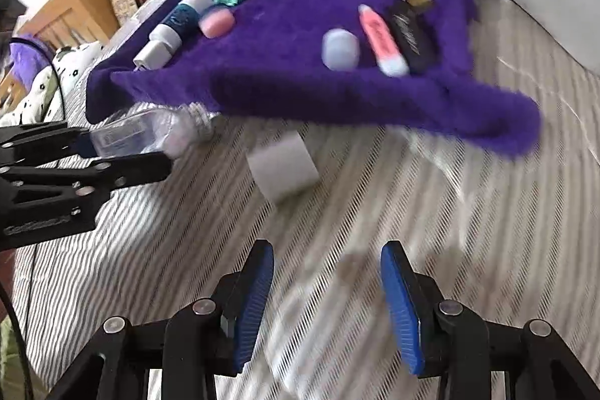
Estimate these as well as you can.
Question: A person stands opposite the camera, facing it. Is 'reach left from the small white cap at (x=155, y=54)' the right advice for getting the white bottle cap at (x=283, y=169)?
Answer: yes

Question: Suppose both were swapped for identical balls at the same spots. Which ball would appear tinier, the small white cap at (x=155, y=54) or the white bottle cap at (x=283, y=169)?
Answer: the small white cap

Question: If the robot was trying to centre the small white cap at (x=155, y=54), did its aim overshoot to the left?
Answer: no

